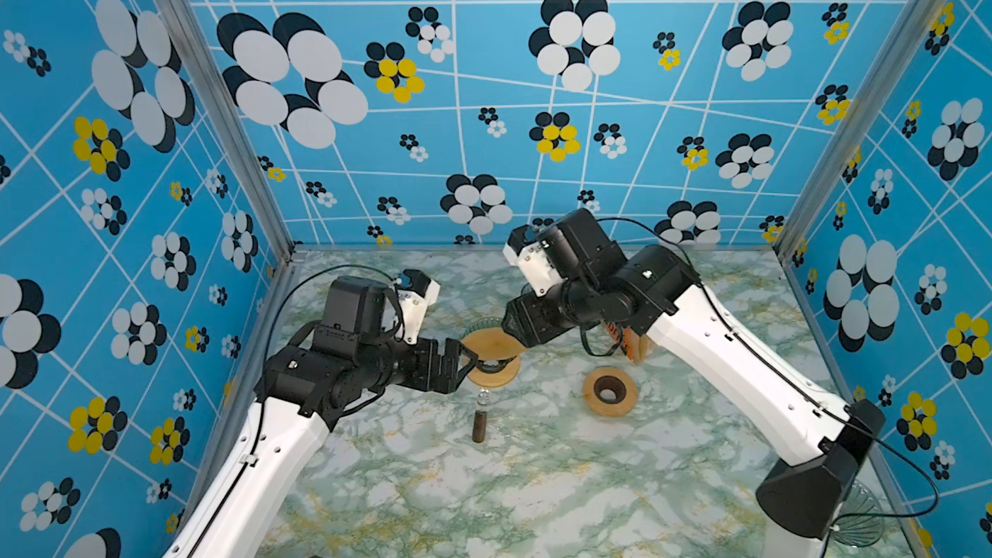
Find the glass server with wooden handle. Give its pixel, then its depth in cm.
(480, 417), 87.6 cm
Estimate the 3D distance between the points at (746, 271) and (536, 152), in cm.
54.9
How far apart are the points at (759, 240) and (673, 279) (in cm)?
86.4
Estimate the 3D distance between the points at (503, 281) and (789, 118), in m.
0.654
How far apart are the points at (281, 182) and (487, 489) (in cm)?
77.0
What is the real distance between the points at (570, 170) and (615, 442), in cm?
56.3
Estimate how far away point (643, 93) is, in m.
0.981
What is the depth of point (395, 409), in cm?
97.3
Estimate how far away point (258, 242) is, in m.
1.160
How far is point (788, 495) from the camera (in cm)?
48.4
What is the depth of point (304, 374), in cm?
49.5
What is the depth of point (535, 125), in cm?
103.6
